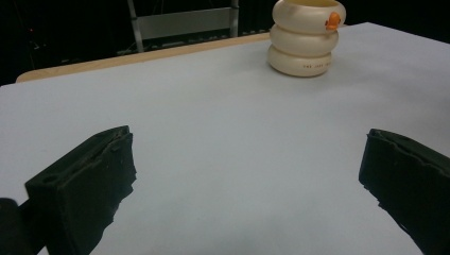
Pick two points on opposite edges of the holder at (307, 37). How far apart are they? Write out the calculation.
Physical size ~ 9.9 cm
Opposite edges: (269, 33), (338, 40)
Size in pixels = sqrt((338 - 269)**2 + (40 - 33)**2) = 69 px
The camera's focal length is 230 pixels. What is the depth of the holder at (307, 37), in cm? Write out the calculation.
Distance from the camera = focal length * physical size / size in pixels = 230 * 9.9 / 69 = 33.0 cm
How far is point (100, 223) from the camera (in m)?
0.068
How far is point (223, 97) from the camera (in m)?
0.308
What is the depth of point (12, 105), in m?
0.287
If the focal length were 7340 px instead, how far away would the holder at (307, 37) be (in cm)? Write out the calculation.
Distance from the camera = focal length * physical size / size in pixels = 7340 * 9.9 / 69 = 1053.1 cm
